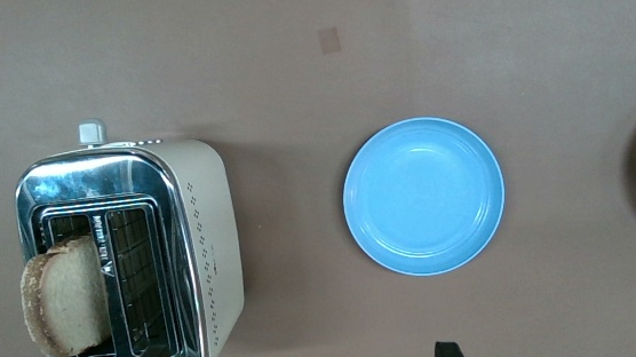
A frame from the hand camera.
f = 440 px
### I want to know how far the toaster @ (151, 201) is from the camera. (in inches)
15.3 inches

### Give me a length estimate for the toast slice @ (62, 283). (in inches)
3.8 inches

